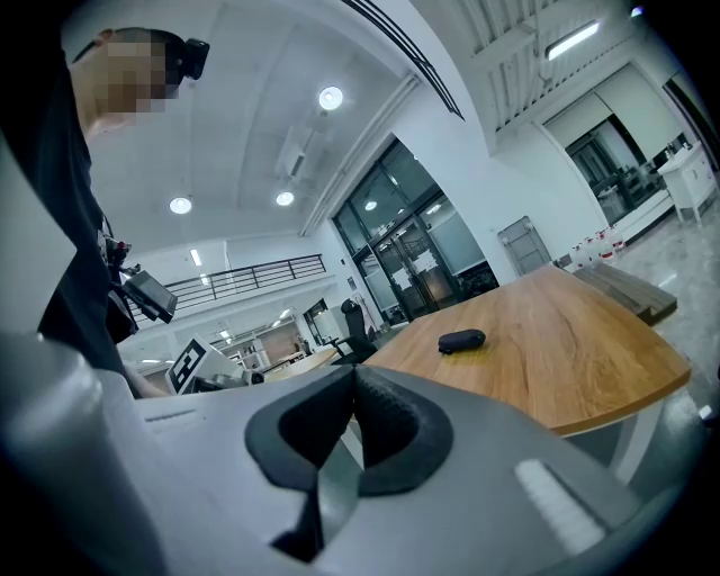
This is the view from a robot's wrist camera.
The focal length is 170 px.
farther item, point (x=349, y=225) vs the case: point (x=349, y=225)
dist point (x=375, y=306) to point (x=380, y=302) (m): 0.23
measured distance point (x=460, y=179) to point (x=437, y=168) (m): 0.56
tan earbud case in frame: NO
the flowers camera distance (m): no flowers in view
